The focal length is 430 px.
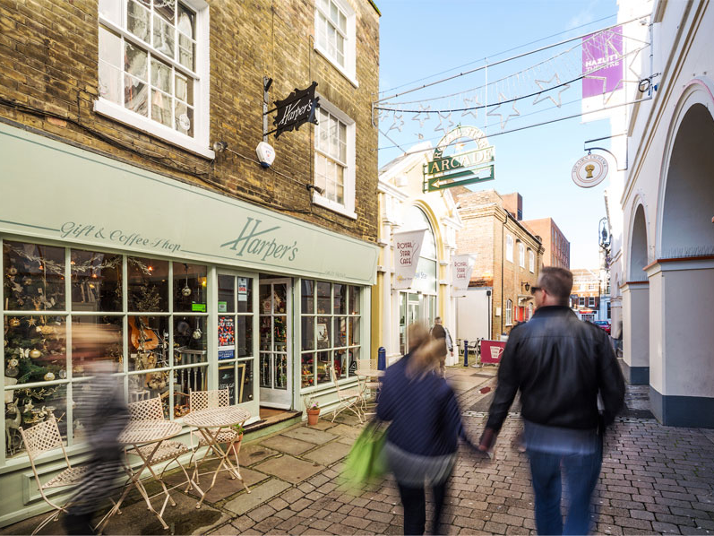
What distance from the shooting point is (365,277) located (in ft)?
29.9

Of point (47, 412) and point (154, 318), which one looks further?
point (154, 318)

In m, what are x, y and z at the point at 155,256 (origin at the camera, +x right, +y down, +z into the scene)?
(-2.30, -0.13, 4.88)

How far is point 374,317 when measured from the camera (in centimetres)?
1028

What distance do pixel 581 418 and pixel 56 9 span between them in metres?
5.48

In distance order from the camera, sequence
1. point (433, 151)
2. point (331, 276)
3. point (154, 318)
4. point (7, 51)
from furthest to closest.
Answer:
point (433, 151) > point (331, 276) > point (154, 318) > point (7, 51)

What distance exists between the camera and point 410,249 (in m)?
10.4

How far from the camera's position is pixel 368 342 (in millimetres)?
9242

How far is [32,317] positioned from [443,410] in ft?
12.3

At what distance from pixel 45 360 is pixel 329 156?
5.70m

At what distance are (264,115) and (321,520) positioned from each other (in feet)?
17.5

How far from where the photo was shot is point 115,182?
431 cm

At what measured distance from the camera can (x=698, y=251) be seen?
21.4 feet

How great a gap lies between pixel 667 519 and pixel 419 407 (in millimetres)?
2900

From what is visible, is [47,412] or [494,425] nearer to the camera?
[494,425]

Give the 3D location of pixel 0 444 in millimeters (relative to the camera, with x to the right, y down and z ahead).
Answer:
(-2988, 1475, 3584)

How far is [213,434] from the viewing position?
199 inches

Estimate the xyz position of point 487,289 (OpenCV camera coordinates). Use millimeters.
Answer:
(5892, 946, 19266)

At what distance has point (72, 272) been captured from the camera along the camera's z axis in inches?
166

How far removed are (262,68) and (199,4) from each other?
1.15m

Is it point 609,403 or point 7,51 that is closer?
point 609,403

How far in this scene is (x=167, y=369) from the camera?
5035 mm

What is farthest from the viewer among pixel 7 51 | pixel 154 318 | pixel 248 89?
pixel 248 89
